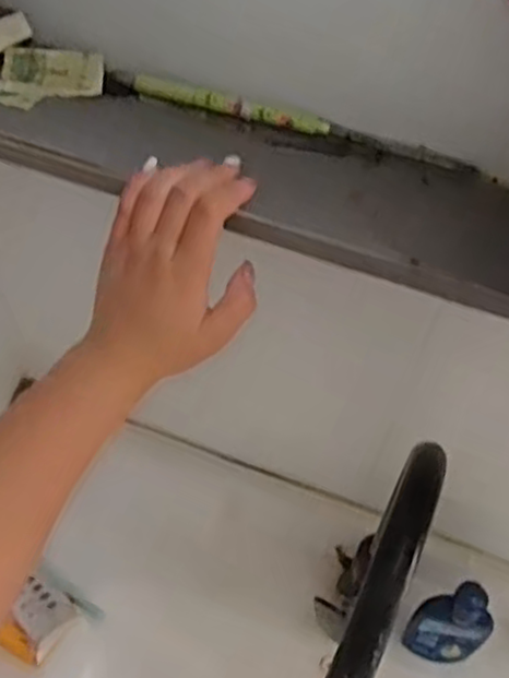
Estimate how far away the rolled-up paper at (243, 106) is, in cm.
45.1
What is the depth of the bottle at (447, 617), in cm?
62.0
